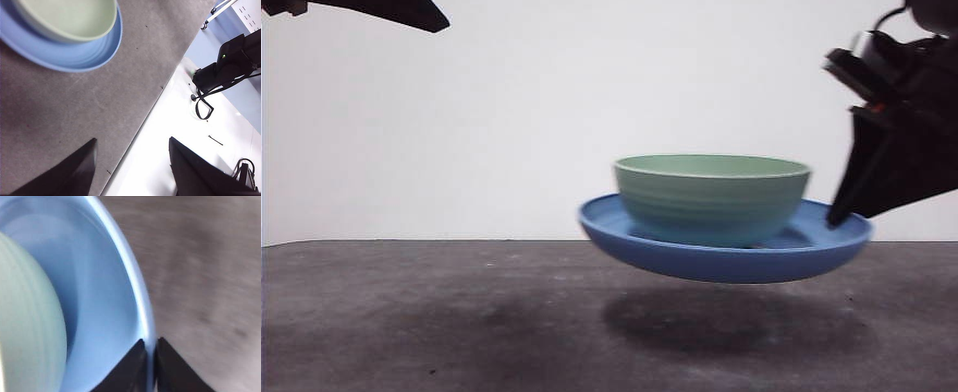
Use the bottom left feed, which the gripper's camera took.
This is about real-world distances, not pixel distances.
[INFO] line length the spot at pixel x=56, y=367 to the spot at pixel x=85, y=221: 3.0 in
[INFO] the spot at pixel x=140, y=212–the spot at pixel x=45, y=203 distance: 2.9 in
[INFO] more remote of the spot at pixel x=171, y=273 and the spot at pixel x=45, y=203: the spot at pixel x=171, y=273
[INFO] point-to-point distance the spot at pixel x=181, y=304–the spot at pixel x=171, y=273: 0.9 in
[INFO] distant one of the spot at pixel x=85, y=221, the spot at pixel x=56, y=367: the spot at pixel x=85, y=221
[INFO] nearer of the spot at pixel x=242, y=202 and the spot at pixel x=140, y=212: the spot at pixel x=242, y=202
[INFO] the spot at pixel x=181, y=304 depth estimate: 7.7 in
